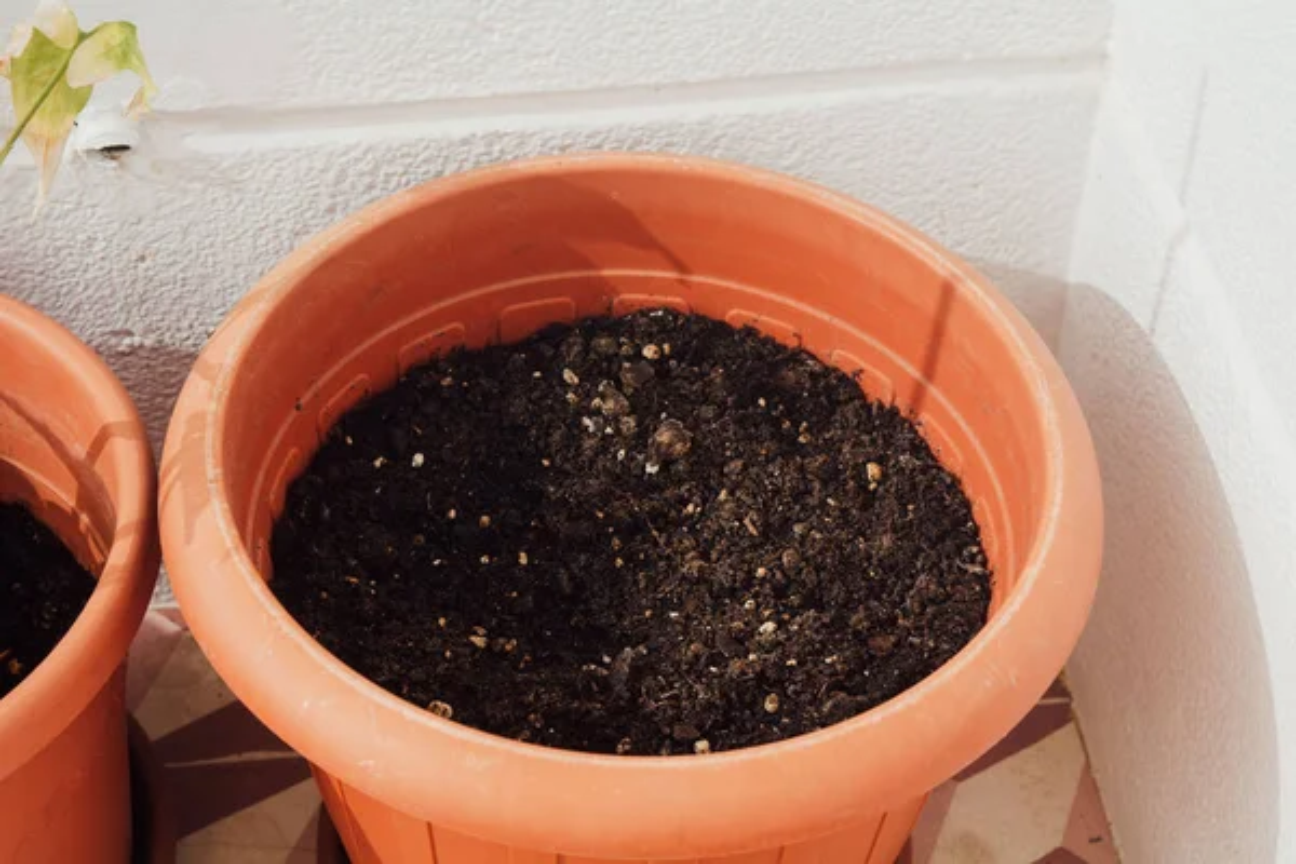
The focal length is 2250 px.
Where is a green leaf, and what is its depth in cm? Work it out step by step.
Position in the image: (111, 61)
Edge pixels: (81, 44), (156, 85)
Apparent span = √((156 - 81)² + (85 - 44)²) = 85 px
Physical span ≈ 3.3 cm
Distance = focal length × physical span / apparent span = 2250 × 3.3 / 85 = 87.4 cm
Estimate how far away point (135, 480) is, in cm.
100.3
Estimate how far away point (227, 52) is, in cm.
106.7
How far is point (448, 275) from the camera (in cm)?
109.2
